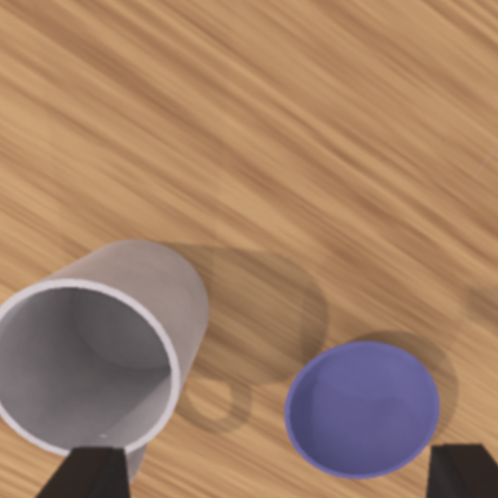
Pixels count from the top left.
right shift needed to reach the bowl at pixel <361, 410>?
A) No B) Yes
B
How much approach distance remains between the fingertips and the bowl at pixel <361, 410>?
A) 8.8 centimetres B) 16.6 centimetres
B
Sideways distance, fingertips to the mug at pixel <97, 349>?
A) 10.5 centimetres right B) 10.5 centimetres left
B
Operator question: is the point at <33, 467> on the right of the gripper?
A) Yes B) No
B
fingertips to the mug at pixel <97, 349>, forward component along the gripper's pointing direction only?
A) 16.8 centimetres B) 26.2 centimetres C) 40.9 centimetres
A
Could you estimate how far the point at <313, 393> is from the camera?
A) 47.2 centimetres B) 16.5 centimetres C) 27.9 centimetres D) 9.8 centimetres
C
